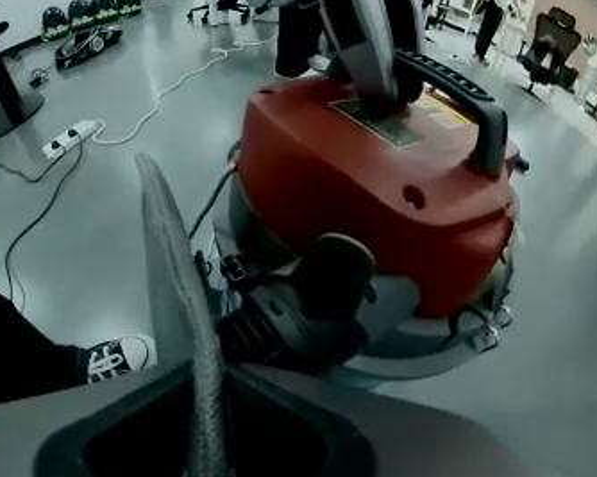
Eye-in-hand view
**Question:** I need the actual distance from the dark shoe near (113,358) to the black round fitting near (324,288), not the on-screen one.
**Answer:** ~41.8 centimeters

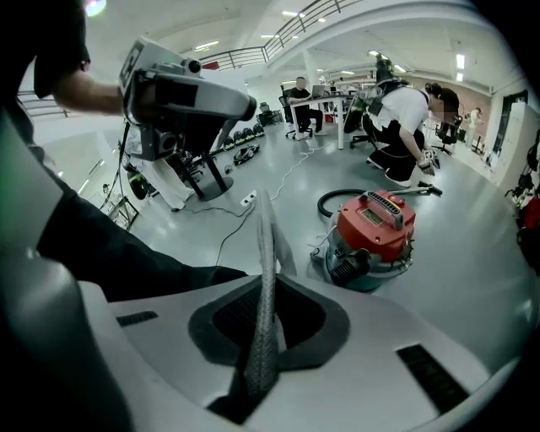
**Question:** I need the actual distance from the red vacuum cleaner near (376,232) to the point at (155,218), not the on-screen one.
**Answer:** ~270.1 centimeters

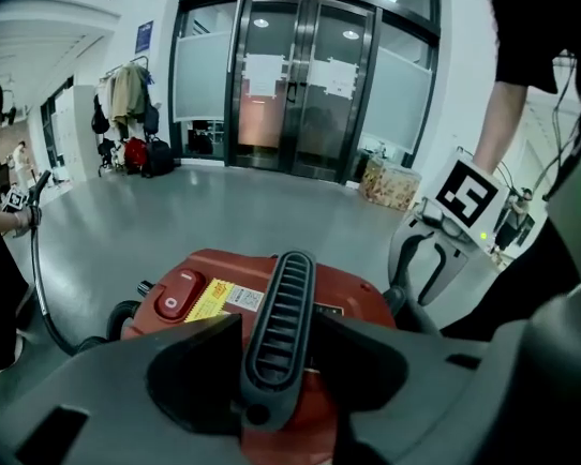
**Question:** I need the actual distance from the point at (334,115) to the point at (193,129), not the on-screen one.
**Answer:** ~195.2 centimeters

